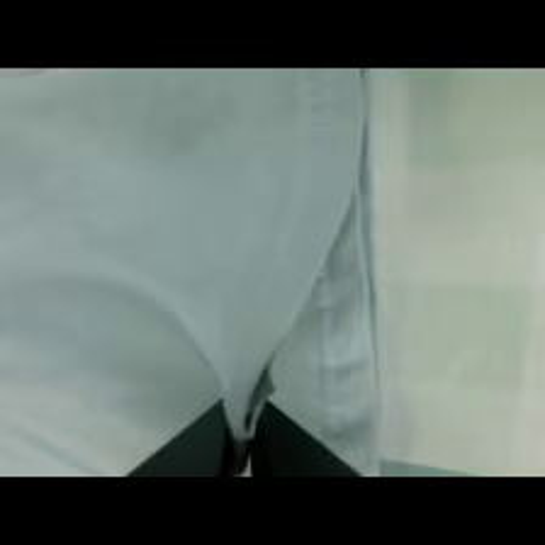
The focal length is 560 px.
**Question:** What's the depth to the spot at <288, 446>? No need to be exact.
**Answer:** 15 centimeters or so.

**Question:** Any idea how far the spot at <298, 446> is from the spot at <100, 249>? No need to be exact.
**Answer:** About 14 centimeters apart.

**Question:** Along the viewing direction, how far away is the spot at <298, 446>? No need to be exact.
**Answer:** Close to 15 centimeters.

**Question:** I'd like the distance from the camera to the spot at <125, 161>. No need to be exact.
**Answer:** 23 centimeters or so.

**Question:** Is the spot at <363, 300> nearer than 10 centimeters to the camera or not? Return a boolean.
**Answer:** false

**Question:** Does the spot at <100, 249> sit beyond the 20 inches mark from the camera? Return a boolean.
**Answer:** false

